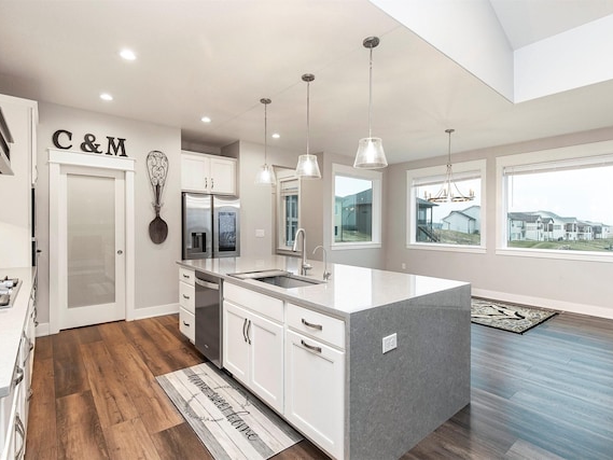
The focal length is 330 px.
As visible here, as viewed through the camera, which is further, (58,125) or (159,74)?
(58,125)

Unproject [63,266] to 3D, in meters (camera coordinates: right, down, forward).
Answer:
(-2.87, 0.43, 3.83)

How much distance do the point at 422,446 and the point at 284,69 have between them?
2995 mm

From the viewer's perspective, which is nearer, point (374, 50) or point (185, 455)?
point (185, 455)

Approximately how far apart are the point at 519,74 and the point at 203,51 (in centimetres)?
325

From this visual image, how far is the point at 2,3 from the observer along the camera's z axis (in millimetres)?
2085

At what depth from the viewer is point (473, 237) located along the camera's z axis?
19.9 ft

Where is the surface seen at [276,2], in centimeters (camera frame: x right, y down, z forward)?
(-19, -144, 210)

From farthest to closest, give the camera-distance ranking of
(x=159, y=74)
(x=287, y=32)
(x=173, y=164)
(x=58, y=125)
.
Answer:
(x=173, y=164) → (x=58, y=125) → (x=159, y=74) → (x=287, y=32)

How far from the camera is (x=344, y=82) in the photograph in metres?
3.22

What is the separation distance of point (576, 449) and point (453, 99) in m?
3.15

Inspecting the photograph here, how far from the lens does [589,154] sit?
4.78 m

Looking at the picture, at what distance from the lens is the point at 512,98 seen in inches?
142

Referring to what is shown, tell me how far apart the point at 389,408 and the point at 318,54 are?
102 inches

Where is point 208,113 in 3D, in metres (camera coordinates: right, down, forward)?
(-1.22, -1.45, 4.09)

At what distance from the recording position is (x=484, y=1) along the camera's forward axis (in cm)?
314

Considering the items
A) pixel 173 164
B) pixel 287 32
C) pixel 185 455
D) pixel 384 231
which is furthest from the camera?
pixel 384 231

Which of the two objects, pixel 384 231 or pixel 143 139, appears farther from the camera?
pixel 384 231

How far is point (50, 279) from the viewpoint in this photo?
3.71 m

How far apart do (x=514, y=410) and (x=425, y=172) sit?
4.97 meters

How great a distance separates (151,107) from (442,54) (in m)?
3.14

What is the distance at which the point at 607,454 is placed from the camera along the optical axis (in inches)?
75.8

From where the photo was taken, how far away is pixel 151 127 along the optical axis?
4449 mm
